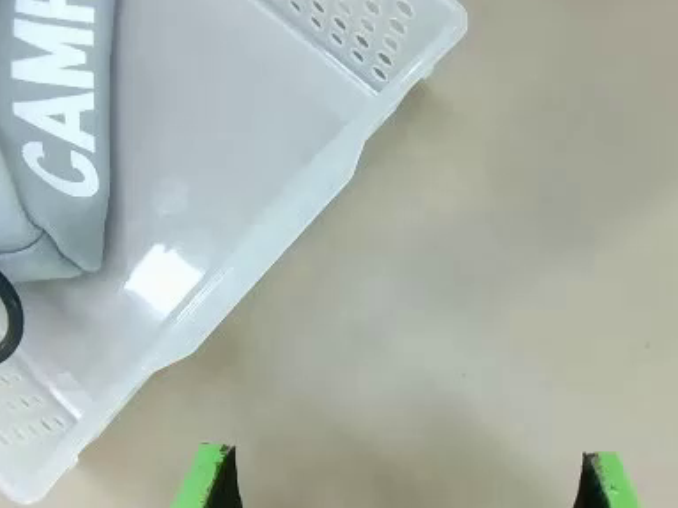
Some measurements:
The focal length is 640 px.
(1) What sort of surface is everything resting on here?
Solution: It is a plain, smooth beige surface.
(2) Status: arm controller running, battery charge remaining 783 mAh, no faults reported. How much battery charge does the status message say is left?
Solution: The status message says 783 mAh of battery charge is left.
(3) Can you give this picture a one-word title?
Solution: Basket
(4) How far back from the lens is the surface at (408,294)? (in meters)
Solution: 0.262 m.
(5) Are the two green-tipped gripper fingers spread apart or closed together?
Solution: Spread apart
